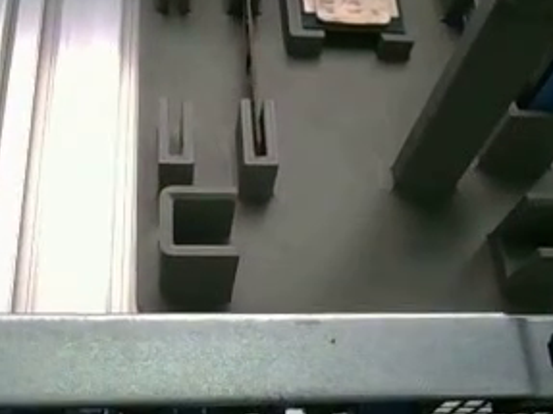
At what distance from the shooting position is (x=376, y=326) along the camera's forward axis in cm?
14.1

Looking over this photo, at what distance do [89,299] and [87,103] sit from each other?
10.6 centimetres

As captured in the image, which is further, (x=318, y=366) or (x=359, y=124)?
(x=359, y=124)

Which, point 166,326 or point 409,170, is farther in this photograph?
point 409,170

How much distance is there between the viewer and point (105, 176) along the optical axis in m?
0.35

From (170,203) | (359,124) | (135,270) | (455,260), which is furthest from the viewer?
(359,124)

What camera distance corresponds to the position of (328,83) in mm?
391

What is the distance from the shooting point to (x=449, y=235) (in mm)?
355

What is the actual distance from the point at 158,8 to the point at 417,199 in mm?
166

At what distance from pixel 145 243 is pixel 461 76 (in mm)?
150

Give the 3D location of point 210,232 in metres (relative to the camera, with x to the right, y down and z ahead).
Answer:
(-0.028, 0.011, 0.321)

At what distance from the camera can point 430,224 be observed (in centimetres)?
35.7

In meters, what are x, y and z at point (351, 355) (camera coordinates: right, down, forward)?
(0.014, 0.027, 0.137)

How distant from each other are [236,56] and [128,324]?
0.28 metres

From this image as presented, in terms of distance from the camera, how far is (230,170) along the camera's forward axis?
0.36 m

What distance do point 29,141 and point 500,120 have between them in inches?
8.36

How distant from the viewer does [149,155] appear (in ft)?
1.17

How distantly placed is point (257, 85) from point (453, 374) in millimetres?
266

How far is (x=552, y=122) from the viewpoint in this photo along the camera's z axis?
0.35 metres

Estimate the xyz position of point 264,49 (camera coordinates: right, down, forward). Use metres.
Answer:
(-0.006, -0.081, 0.397)

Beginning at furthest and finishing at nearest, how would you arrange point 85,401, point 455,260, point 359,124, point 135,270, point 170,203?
point 359,124 → point 455,260 → point 135,270 → point 170,203 → point 85,401

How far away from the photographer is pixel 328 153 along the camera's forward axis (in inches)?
14.54
